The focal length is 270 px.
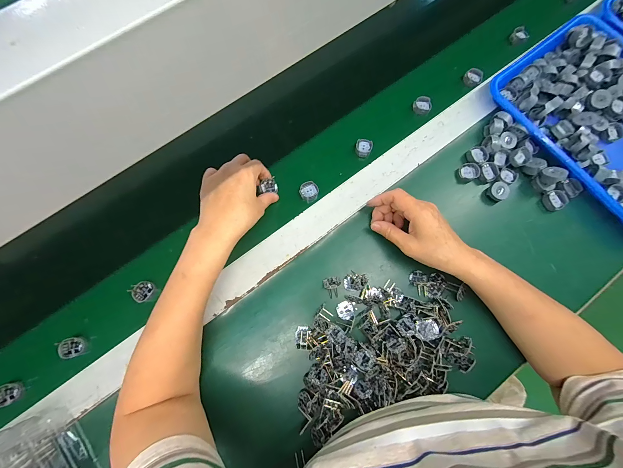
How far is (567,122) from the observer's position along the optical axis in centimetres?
40.9

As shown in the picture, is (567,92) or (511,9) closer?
(567,92)

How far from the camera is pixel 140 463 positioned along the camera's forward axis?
8.79 inches

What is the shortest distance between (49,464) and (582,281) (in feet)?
2.337

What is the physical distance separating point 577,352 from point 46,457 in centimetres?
60.7

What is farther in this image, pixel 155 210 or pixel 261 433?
pixel 155 210

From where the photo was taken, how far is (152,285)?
0.379 metres

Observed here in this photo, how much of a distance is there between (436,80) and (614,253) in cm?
38.7

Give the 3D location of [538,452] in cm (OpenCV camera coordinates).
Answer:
(20.3, 19.5, 23.9)

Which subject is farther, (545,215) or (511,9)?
(511,9)

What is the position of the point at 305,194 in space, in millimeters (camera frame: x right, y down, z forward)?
(-10, -61, 411)

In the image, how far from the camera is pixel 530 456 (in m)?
0.237

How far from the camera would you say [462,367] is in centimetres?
34.5

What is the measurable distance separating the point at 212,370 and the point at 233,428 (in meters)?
0.077

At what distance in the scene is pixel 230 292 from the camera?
1.220ft

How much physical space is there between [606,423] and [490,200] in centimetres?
27.2

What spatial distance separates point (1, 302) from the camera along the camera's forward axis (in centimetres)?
85.8

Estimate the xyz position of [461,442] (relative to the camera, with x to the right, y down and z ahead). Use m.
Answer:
(0.147, 0.204, 0.260)

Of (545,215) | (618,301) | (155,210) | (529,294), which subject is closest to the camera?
(529,294)

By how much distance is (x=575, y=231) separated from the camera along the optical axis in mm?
402

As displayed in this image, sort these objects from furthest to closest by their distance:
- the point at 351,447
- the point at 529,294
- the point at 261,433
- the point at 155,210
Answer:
the point at 155,210
the point at 261,433
the point at 529,294
the point at 351,447

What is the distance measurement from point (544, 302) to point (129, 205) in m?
1.008

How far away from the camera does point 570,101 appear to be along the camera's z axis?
40.0 centimetres
